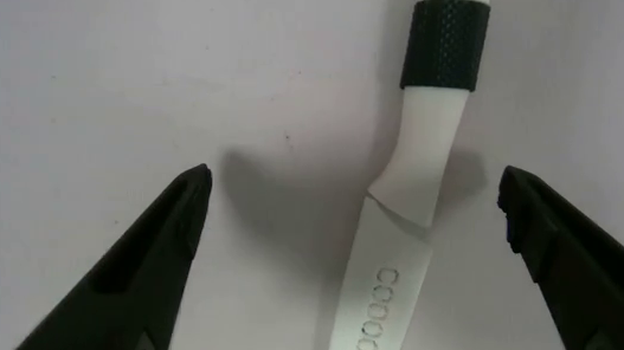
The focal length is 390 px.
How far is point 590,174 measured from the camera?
0.129m

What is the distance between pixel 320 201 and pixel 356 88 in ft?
0.136

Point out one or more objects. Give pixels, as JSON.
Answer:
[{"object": "knife", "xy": [410, 193]}]

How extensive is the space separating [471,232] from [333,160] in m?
0.056

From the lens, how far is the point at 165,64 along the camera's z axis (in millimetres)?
133

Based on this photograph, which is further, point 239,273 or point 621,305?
point 239,273

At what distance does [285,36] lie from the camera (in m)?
0.128

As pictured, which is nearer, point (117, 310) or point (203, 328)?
point (117, 310)

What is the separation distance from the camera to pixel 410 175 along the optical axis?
125 millimetres

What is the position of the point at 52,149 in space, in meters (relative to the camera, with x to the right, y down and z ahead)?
(-0.093, -0.009, 0.143)

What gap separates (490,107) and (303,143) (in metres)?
0.064

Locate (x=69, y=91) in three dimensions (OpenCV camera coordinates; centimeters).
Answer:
(-8.3, -2.9, 13.7)

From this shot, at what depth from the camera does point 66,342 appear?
0.220ft

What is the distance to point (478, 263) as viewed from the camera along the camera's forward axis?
0.455ft

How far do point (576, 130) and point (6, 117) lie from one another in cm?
19.7

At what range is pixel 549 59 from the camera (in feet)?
0.400

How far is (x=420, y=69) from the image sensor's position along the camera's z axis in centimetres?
11.6
